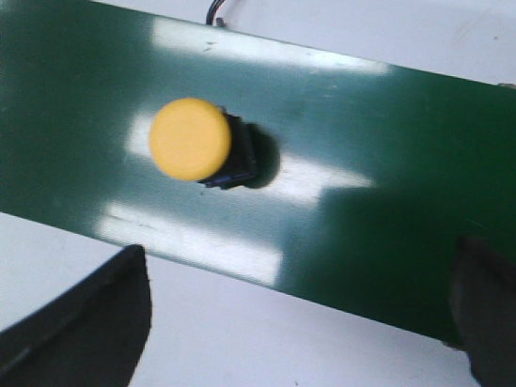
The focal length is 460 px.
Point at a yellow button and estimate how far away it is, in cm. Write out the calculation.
Pixel: (191, 137)
Edge pixels: (149, 139), (230, 139)
Apparent size = 230 − 149 = 81 px
Physical size ≈ 3.4 cm
Depth = focal length × physical size ÷ apparent size = 460 × 3.4 ÷ 81 = 19.3 cm
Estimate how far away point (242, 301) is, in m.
0.34
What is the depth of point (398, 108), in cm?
27.0
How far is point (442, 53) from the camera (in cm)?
33.7
